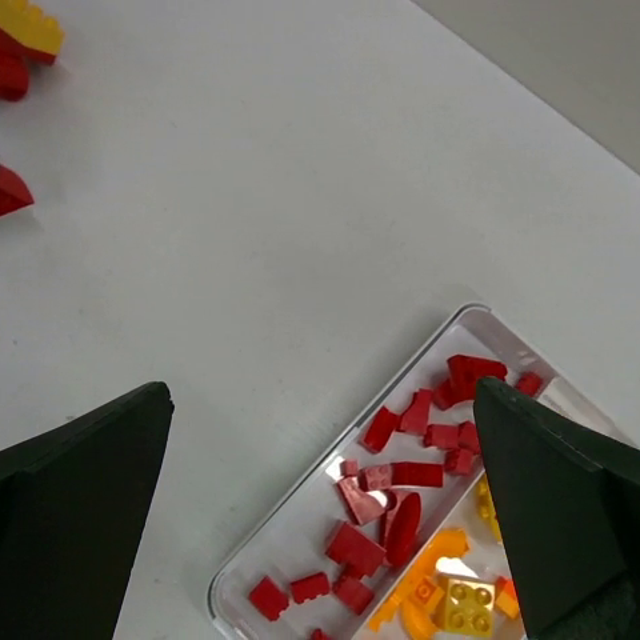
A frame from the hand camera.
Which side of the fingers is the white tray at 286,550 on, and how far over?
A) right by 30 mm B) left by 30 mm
B

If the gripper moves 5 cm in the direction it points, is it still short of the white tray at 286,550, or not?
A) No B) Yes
A

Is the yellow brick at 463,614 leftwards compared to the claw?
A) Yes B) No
B

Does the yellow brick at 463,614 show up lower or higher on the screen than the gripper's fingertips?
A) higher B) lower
B

